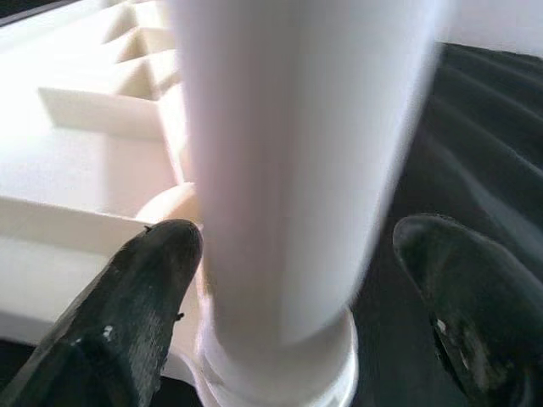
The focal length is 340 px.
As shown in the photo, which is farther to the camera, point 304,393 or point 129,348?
point 304,393

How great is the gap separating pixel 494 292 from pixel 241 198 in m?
0.051

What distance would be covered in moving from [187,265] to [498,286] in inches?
2.57

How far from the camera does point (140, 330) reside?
0.210 feet

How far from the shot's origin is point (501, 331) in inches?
2.43

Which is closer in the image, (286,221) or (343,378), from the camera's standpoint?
(286,221)

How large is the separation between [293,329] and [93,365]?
43mm

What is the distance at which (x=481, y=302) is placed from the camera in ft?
0.219

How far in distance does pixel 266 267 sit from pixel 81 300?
36 millimetres

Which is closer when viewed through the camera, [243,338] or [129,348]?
[129,348]

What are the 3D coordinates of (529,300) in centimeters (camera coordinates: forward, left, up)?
(6.0, -4.5, -1.8)

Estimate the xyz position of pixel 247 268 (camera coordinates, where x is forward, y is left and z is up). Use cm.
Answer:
(7.5, 0.5, -1.5)

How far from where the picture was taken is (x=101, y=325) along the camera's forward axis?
0.189 ft

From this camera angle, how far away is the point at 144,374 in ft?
0.215

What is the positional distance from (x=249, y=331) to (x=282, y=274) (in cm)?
2.4

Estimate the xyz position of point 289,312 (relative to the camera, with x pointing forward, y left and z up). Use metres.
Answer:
(0.079, -0.004, -0.026)

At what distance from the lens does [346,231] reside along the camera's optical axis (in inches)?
2.87

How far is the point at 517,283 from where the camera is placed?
0.205ft

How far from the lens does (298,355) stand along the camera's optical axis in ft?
0.289

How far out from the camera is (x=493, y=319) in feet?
0.208
